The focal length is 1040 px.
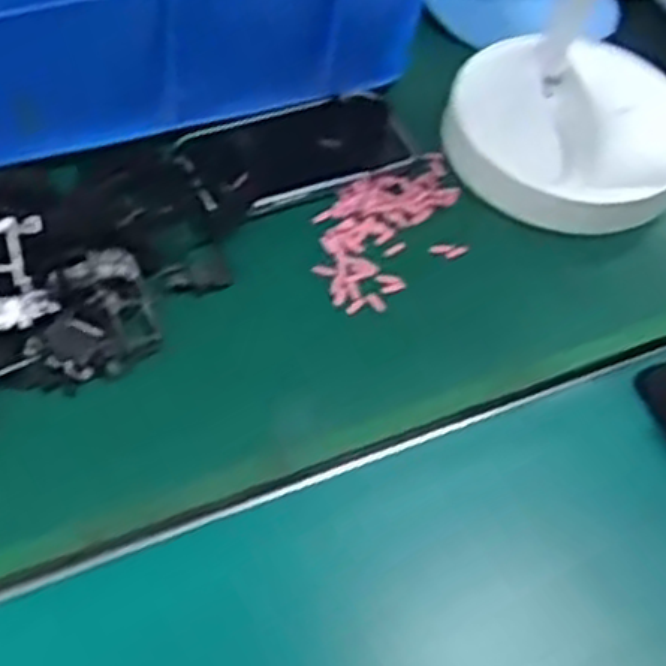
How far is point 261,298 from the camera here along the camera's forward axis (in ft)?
2.039

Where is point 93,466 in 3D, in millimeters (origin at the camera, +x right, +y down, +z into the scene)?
(-129, 71, 546)

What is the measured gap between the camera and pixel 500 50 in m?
0.729

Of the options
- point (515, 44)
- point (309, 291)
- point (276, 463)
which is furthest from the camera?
point (515, 44)

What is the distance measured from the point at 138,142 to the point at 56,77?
0.075 meters

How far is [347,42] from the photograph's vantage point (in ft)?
2.205

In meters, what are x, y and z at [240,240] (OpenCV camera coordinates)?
(-0.058, -0.058, 0.638)

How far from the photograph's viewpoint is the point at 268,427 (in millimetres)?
582

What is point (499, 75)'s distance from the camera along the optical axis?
71.3 cm

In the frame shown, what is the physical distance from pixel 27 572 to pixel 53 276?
0.170m

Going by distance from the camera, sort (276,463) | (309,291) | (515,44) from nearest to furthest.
1. (276,463)
2. (309,291)
3. (515,44)

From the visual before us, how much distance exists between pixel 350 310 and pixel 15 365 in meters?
0.199

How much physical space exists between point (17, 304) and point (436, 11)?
0.400 meters

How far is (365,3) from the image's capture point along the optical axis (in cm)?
65.5

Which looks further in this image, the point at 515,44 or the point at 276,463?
the point at 515,44

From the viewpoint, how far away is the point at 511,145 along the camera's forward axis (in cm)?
68.5

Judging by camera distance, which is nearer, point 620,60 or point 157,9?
point 157,9

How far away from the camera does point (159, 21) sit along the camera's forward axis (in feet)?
2.001

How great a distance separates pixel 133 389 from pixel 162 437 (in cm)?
3.2

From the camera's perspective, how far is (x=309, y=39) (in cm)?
65.6

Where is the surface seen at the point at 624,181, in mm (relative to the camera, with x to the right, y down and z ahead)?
(184, -97, 686)

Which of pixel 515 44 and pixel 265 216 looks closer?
pixel 265 216

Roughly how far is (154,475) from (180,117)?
0.788 feet
